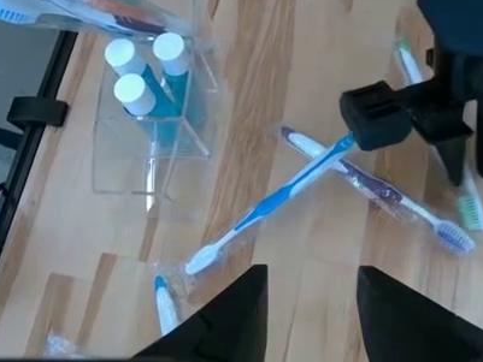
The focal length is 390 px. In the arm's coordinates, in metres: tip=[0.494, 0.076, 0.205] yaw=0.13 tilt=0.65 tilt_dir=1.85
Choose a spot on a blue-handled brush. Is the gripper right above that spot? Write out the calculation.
Blue-handled brush: at (276, 194)
Going straight down, the gripper lands at: (318, 310)
Gap right in the picture ≈ -0.031 m
Gap up in the picture ≈ 0.092 m
Picture right, in the arm's axes = (cos(yaw), sin(yaw)) = (cos(0.13), sin(0.13)) = (0.992, 0.130)
Picture up, in the arm's axes = (-sin(yaw), cos(yaw)) = (-0.130, 0.992)
Move = gap right * picture right + gap up * picture up = -0.031 * (0.992, 0.130) + 0.092 * (-0.130, 0.992) = (-0.043, 0.087) m
Goal = tip + move = (0.494, 0.076) + (-0.043, 0.087) = (0.451, 0.163) m
Length of the move = sqrt((-0.043)^2 + 0.087^2) = 0.097 m
Lined up (within 0.02 m)? 0.097 >= 0.02, so no
